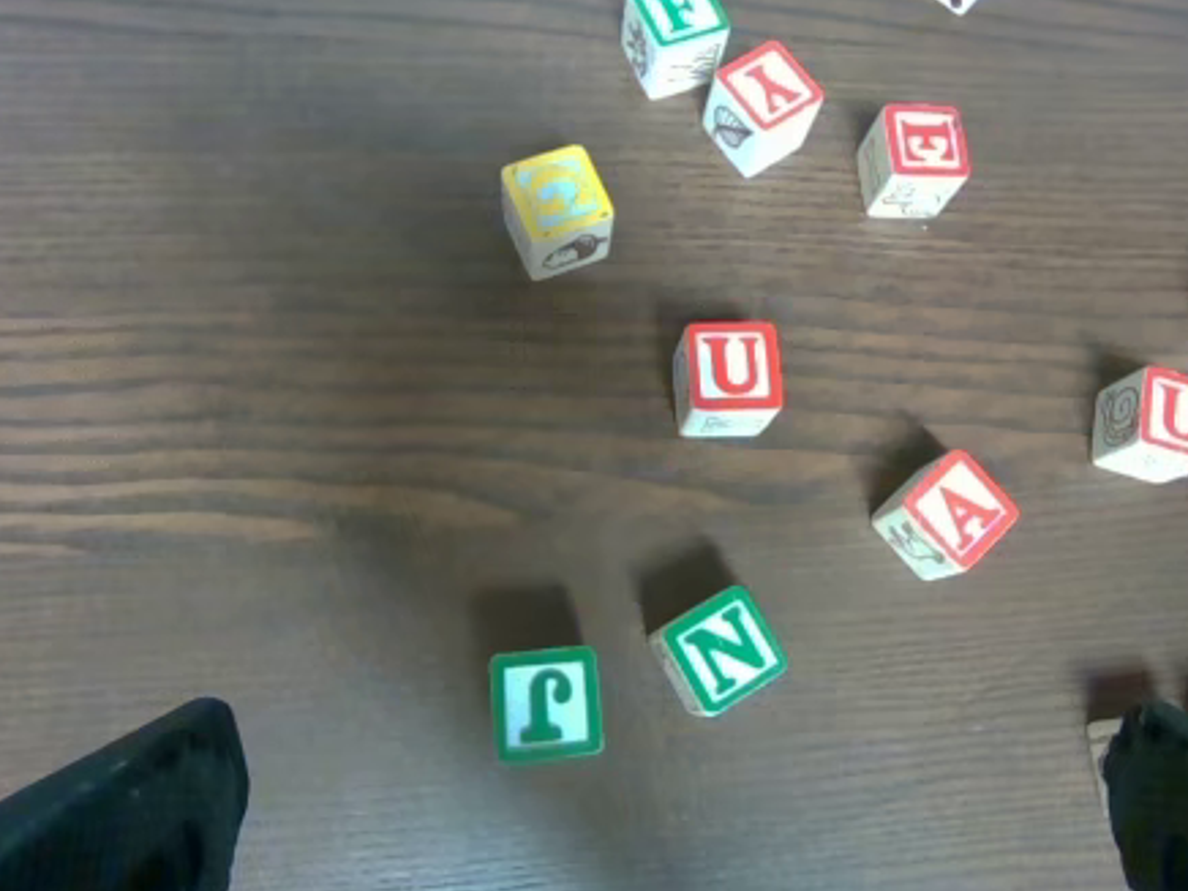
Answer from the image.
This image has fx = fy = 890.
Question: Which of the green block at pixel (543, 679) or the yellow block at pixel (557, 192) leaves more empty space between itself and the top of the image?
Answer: The green block

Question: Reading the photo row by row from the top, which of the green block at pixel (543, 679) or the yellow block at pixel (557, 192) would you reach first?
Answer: The yellow block

